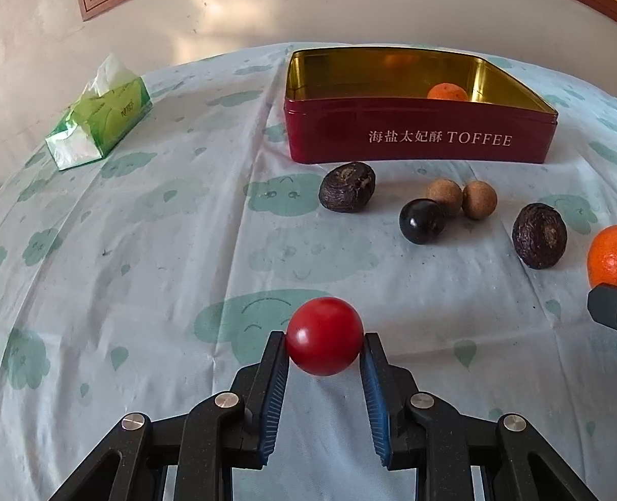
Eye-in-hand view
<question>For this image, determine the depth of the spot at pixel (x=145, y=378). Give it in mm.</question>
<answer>About 131 millimetres.</answer>
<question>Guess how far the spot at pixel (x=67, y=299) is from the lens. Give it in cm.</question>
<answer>Estimated at 16.7 centimetres.</answer>
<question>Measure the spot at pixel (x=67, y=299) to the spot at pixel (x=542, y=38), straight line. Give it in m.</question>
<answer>Looks like 0.977 metres.</answer>
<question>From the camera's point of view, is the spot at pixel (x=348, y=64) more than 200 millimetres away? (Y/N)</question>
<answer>Y</answer>
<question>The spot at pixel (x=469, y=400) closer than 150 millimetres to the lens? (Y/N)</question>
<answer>Y</answer>
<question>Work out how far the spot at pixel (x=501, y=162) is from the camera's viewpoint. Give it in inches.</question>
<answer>The camera is 8.6 inches from the spot at pixel (x=501, y=162).</answer>
